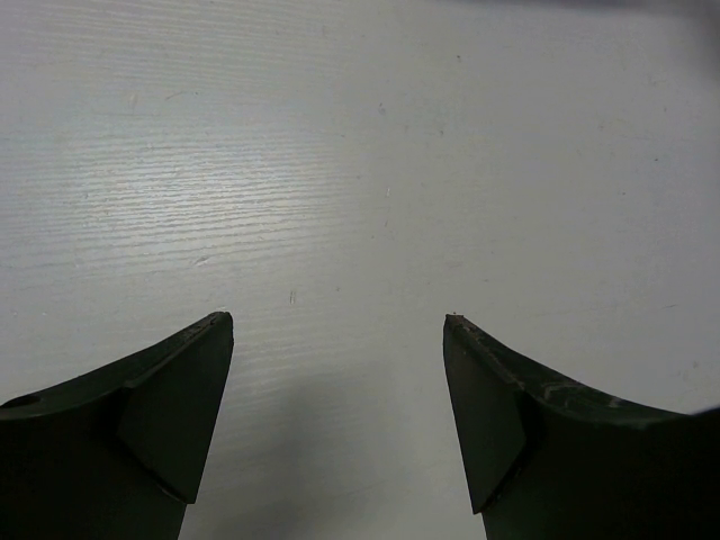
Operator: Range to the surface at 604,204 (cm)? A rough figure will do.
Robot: It's 32 centimetres away.
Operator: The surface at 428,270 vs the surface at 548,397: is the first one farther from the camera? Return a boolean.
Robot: true
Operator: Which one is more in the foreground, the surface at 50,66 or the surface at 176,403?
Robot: Going with the surface at 176,403.
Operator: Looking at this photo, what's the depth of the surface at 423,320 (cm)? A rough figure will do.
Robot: Depth: 26 centimetres.
